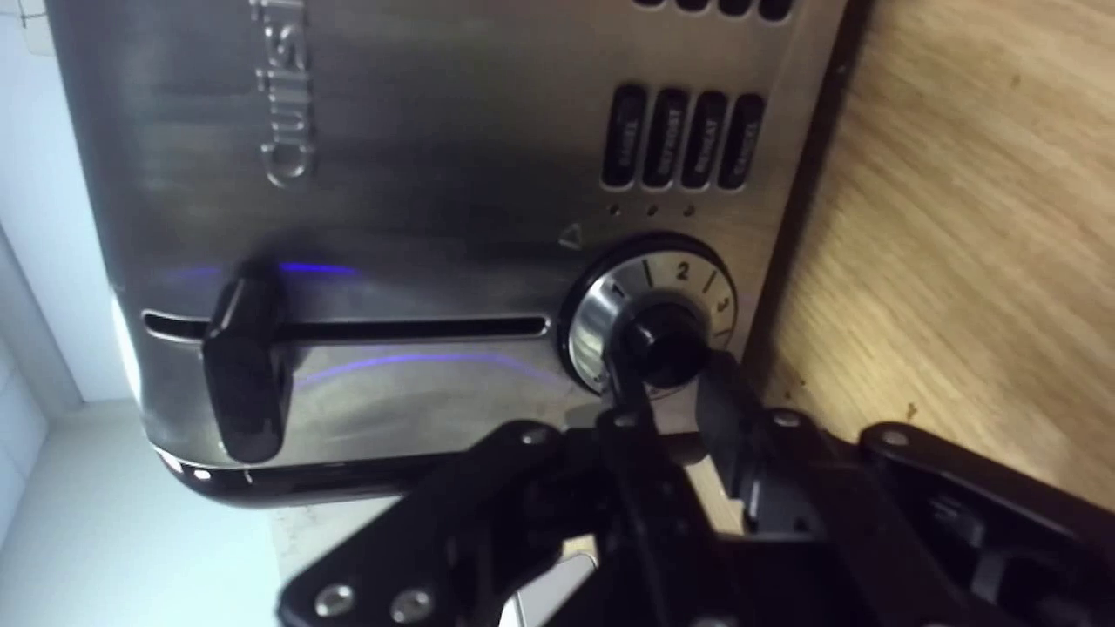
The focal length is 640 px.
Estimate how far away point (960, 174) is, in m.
0.14
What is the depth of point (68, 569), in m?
2.62
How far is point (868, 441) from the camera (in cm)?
12.1
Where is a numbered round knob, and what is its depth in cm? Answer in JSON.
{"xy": [659, 299], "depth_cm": 16.0}
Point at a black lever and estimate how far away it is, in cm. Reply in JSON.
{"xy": [246, 364], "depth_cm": 13.3}
